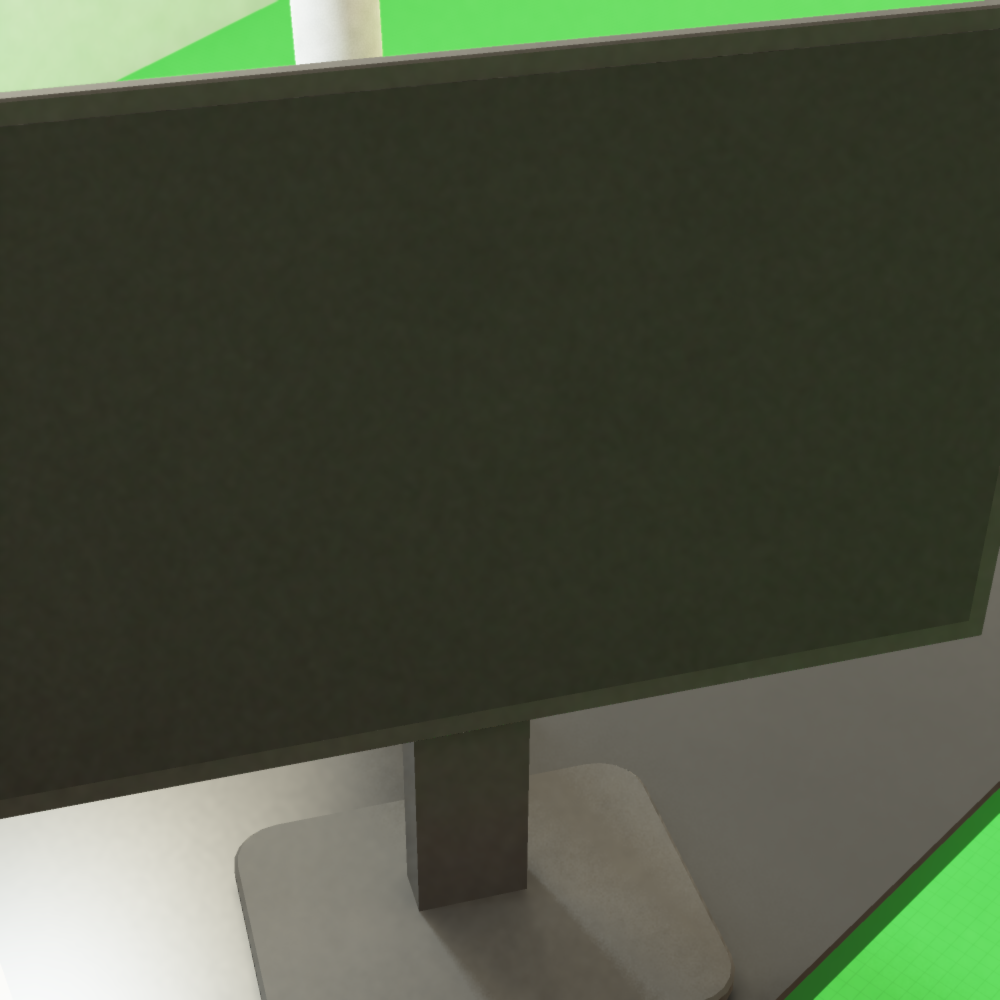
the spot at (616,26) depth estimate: 473.8 cm
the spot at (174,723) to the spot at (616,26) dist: 427.3 cm
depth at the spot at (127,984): 81.8 cm
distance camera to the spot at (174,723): 72.4 cm
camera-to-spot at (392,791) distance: 92.7 cm
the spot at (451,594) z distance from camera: 72.8 cm
